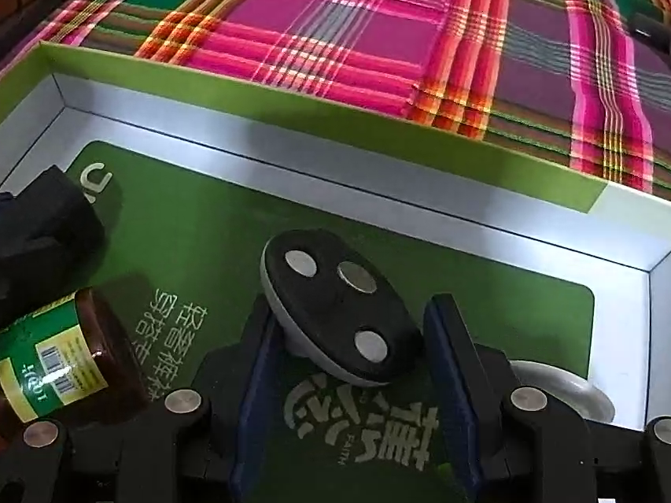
Input: What is the true length of the grey oval disc at <338, 312>, not its size in pixels?
A: 2.8 cm
B: 4.5 cm
Output: B
Input: Looking at this photo, what's the depth of the grey oval disc at <338, 312>?
A: 5.6 cm
B: 10.8 cm
Output: B
